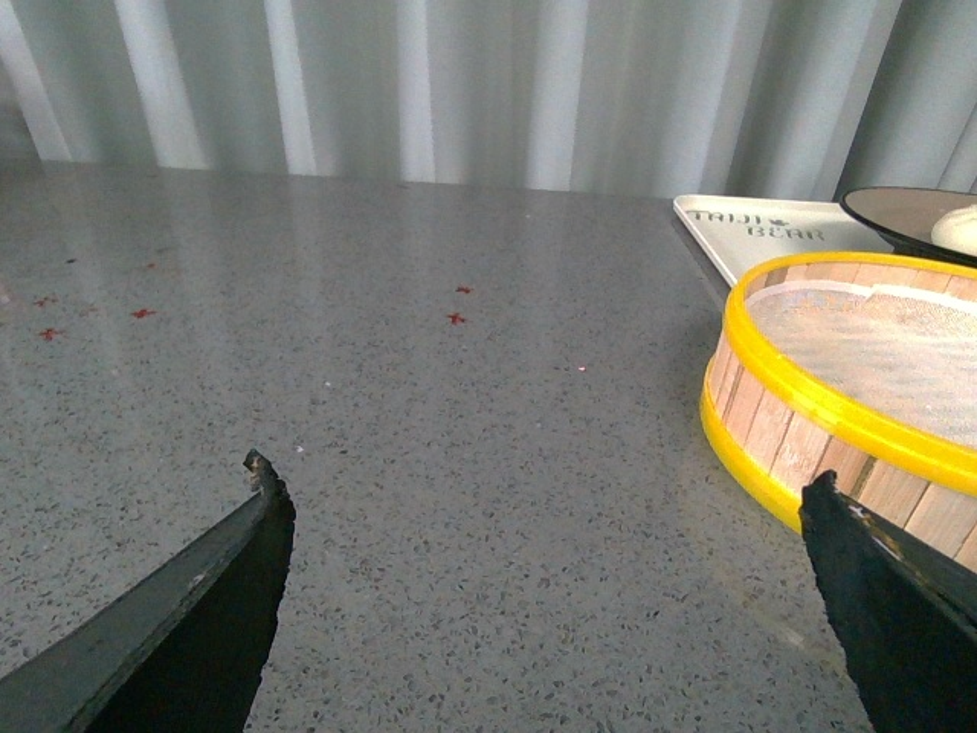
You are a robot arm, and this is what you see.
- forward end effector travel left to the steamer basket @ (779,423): 136 mm
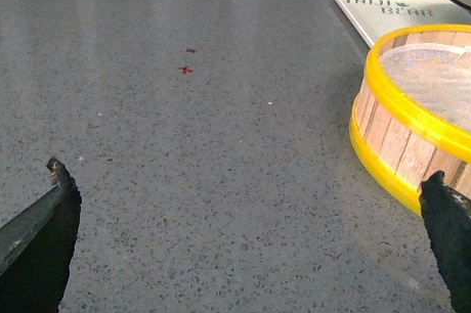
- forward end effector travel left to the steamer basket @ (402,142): 136 mm
